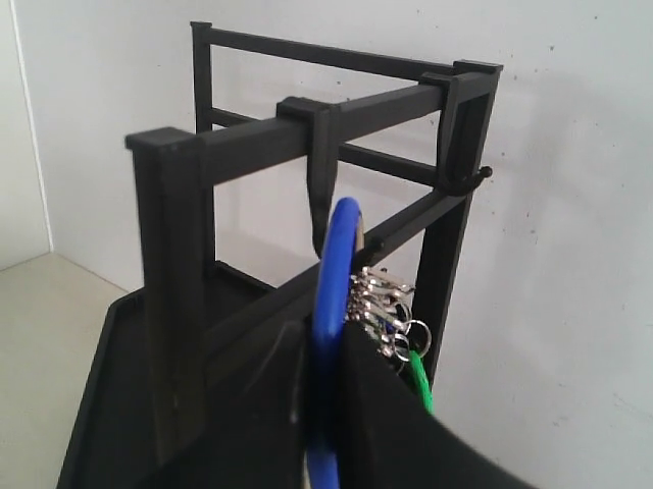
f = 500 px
To aim the arm at the black hook at (318, 195), jog it 0.0 inches left and 1.1 inches up.
Depth-wise, along the approach, the black hook at (318, 195) lies in front of the fingers by 1.6 inches.
